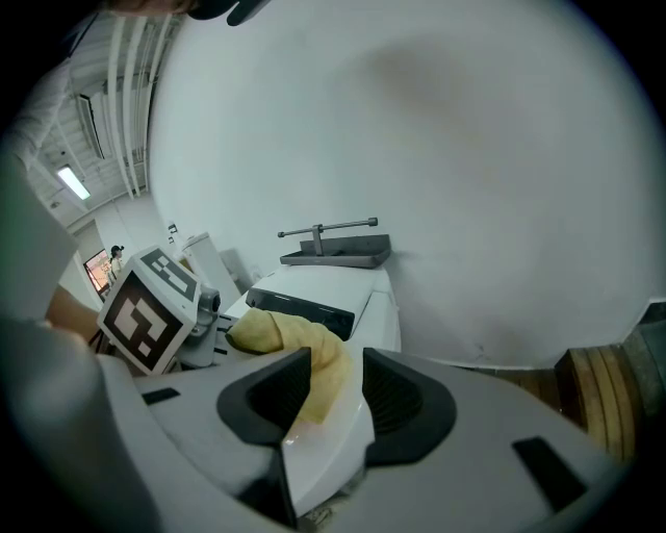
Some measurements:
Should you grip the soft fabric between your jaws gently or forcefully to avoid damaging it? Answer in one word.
Gently
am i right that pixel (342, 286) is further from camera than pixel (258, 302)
nope
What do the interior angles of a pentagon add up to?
540 degrees
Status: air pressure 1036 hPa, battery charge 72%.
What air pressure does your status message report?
The reported air pressure is 1036 hPa.
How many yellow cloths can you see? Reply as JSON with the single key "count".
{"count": 1}
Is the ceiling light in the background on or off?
It's on
